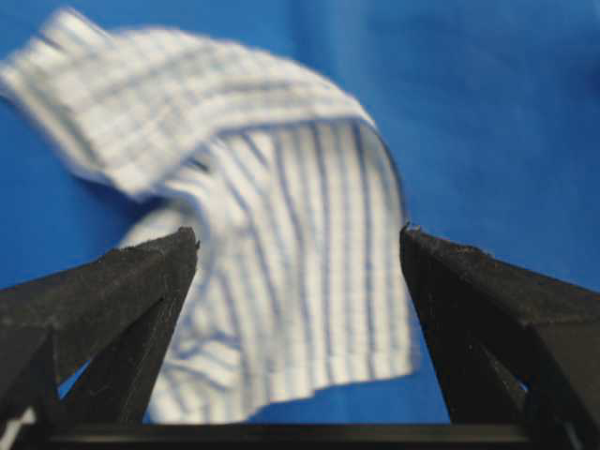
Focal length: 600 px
Tell me the distance from the camera to the spot at pixel x=402, y=393. Use meters.

Approximately 0.387m.

Tell me the distance from the camera to the spot at pixel x=53, y=259. Use meters.

Approximately 0.393m.

Tell me the distance from the camera to the spot at pixel x=524, y=362. Use meters.

Approximately 0.091m.

Tell me the distance from the camera to the spot at pixel x=321, y=420. Use meters.

Approximately 0.381m.

Tell me the distance from the camera to the spot at pixel x=583, y=290. Use meters.

Approximately 0.108m.

